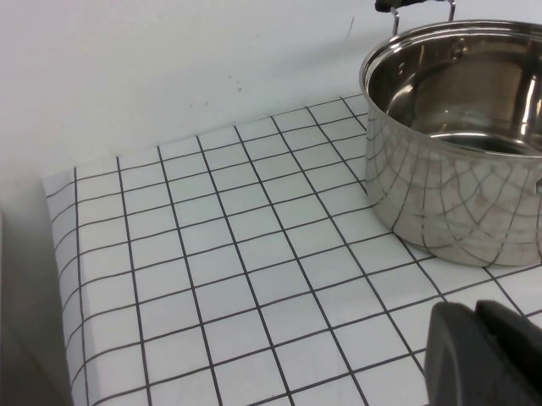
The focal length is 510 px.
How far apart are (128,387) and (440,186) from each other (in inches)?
11.23

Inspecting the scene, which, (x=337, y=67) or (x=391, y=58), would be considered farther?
(x=337, y=67)

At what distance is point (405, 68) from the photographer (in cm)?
51.5

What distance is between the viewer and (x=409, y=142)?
15.59 inches

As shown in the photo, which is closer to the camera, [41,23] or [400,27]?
[41,23]

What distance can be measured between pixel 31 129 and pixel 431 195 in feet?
1.402

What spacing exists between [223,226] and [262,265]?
0.067 m

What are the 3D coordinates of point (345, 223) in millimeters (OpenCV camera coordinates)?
(76, 14, 497)

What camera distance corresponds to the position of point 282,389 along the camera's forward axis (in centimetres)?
37.6

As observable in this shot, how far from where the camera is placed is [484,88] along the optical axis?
1.771ft

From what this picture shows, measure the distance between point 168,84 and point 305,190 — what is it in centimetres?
20.9

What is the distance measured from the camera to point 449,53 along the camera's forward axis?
1.722ft

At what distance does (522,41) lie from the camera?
0.496m

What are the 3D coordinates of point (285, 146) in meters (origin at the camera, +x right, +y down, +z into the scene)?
(0.021, -0.074, 0.598)

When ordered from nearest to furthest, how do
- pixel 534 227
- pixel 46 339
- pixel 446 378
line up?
pixel 446 378 < pixel 534 227 < pixel 46 339

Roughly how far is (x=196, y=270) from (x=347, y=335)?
149mm

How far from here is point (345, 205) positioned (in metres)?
0.517

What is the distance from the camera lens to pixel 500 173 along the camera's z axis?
0.369 meters

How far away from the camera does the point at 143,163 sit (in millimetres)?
598

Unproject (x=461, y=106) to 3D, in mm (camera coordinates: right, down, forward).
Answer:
(211, -112, 560)

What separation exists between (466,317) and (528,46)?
481 millimetres

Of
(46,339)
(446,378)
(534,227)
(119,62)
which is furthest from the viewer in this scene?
(46,339)
